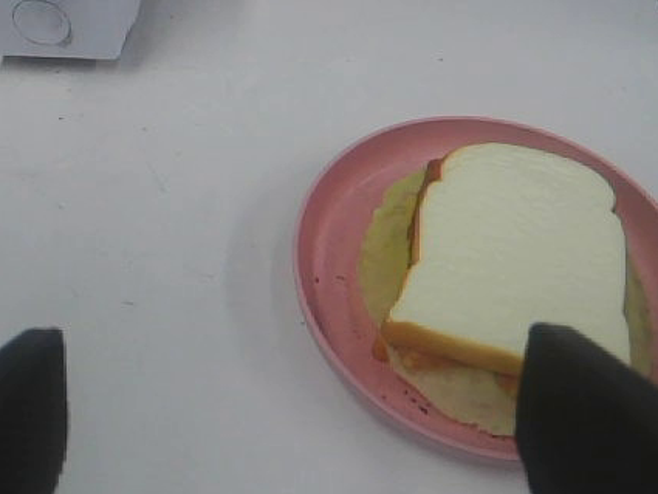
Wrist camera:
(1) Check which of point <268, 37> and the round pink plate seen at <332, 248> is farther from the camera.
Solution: point <268, 37>
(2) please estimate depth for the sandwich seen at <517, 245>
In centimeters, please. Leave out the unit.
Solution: 38.6
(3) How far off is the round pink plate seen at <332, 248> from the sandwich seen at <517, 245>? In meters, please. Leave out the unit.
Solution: 0.103
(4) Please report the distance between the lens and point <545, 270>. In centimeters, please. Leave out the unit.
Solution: 37.9
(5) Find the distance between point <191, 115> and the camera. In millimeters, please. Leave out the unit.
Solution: 504
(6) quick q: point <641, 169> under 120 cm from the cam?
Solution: yes
